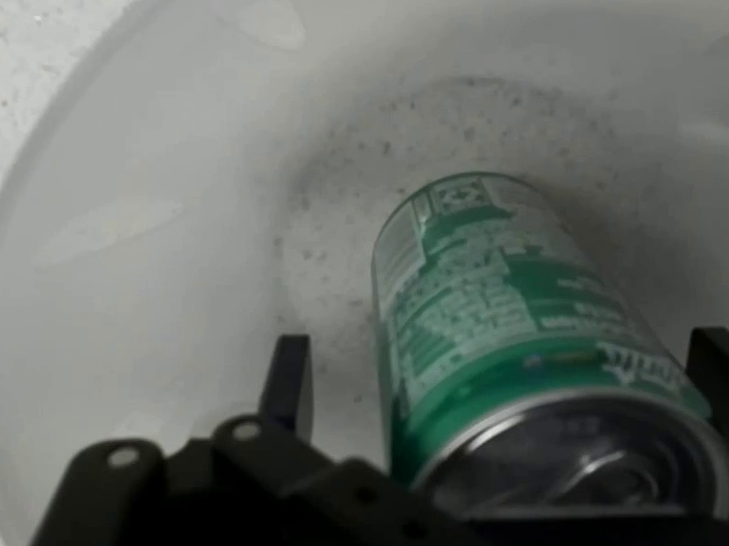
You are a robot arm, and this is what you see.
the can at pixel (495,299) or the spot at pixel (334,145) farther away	the spot at pixel (334,145)
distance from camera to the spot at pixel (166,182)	19 centimetres
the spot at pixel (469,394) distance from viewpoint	12 centimetres
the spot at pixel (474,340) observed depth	12 centimetres
